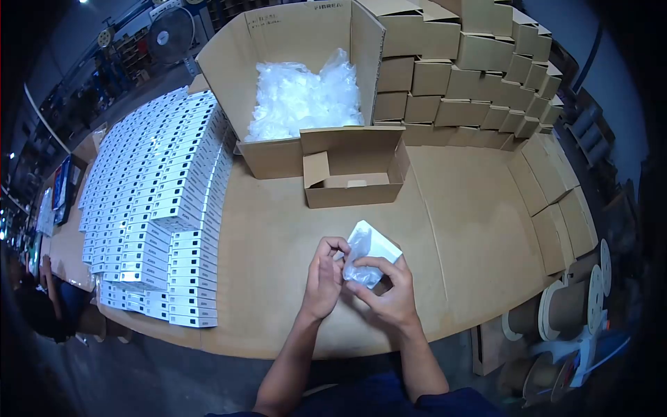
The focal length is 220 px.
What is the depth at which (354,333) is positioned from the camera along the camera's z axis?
1.296ft

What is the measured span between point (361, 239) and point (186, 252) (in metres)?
0.380

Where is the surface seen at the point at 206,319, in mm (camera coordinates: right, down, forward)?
(-260, 236, 357)

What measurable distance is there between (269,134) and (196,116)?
23.2cm

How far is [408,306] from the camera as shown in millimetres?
287

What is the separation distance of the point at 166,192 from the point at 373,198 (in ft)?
1.561

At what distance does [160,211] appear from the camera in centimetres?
33.9

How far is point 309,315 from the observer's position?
0.292 metres

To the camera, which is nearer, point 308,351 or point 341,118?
point 308,351

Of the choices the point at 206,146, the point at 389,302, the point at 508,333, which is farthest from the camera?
the point at 508,333

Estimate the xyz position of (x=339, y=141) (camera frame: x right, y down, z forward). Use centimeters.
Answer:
(2.5, -14.7, 45.1)

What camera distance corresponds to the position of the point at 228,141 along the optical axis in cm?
55.2

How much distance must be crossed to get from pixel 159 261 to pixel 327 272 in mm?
378

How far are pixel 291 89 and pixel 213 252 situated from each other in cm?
44.9

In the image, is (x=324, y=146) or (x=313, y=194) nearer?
(x=324, y=146)

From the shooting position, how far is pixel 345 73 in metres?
0.474

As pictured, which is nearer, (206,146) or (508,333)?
(206,146)

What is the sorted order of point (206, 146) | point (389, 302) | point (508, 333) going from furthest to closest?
point (508, 333)
point (206, 146)
point (389, 302)

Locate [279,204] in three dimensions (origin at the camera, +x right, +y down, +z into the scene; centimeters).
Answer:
(-12.6, -1.2, 54.5)

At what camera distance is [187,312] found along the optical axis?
333 mm

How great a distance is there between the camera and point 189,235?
410mm

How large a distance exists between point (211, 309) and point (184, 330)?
0.124m

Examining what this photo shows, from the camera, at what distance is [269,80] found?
1.602ft
